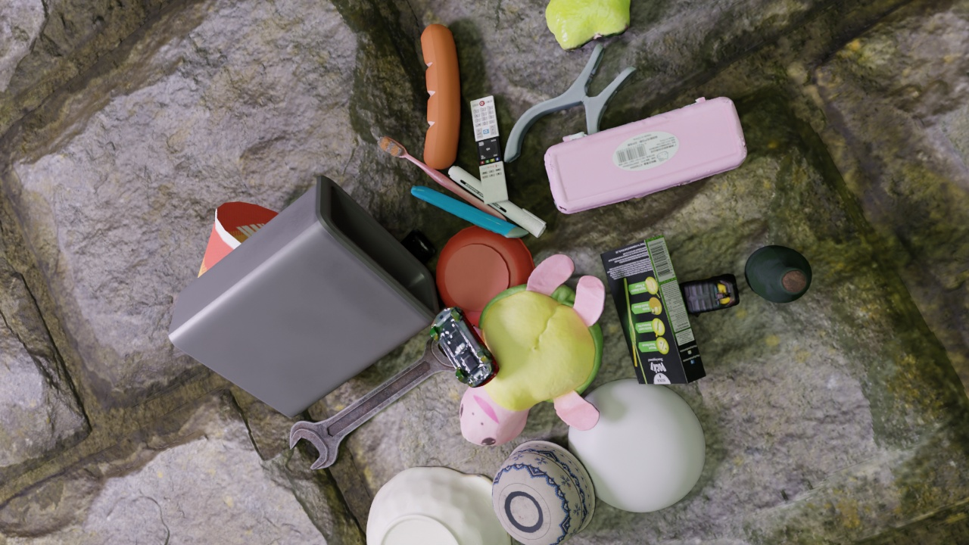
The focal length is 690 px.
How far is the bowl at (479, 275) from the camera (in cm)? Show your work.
Edges: (444, 305), (520, 238)
Actual size across the view ≈ 11.6 cm
Size in pixels = sqrt((520 - 444)^2 + (305 - 238)^2) = 101 px
Depth = focal length * actual size / size in pixels = 690 * 11.6 / 101 = 79.2 cm
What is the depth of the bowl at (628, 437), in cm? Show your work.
Edges: (568, 443), (705, 443)
Actual size across the view ≈ 14.9 cm
Size in pixels = 705 - 568 = 137 px
Depth = focal length * actual size / size in pixels = 690 * 14.9 / 137 = 75.0 cm
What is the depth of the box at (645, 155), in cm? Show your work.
Edges: (549, 185), (741, 124)
Actual size across the view ≈ 21.0 cm
Size in pixels = sqrt((741 - 549)^2 + (185 - 124)^2) = 201 px
Depth = focal length * actual size / size in pixels = 690 * 21.0 / 201 = 72.1 cm
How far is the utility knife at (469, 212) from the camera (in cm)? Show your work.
Edges: (411, 187), (524, 236)
Actual size across the view ≈ 14.2 cm
Size in pixels = sqrt((524 - 411)^2 + (236 - 187)^2) = 123 px
Depth = focal length * actual size / size in pixels = 690 * 14.2 / 123 = 79.7 cm
